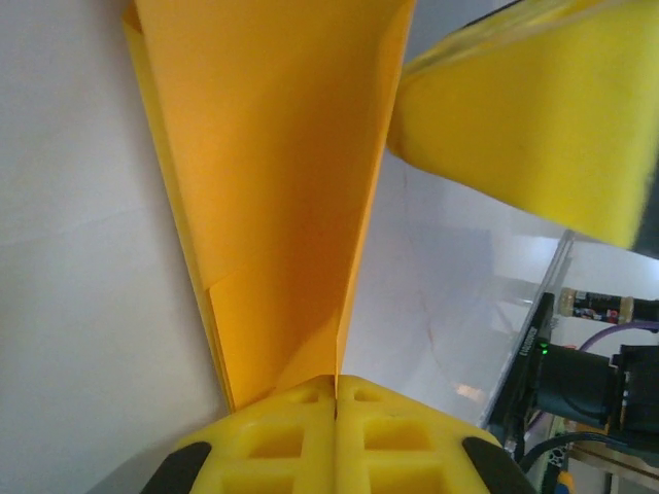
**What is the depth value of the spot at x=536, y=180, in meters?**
About 0.061 m.

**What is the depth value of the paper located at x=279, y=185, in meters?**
About 0.075 m.

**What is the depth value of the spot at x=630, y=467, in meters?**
About 0.912 m.

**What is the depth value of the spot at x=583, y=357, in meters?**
About 0.357 m.

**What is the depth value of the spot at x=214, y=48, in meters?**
About 0.062 m.

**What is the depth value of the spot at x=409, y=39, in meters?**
About 0.129 m.

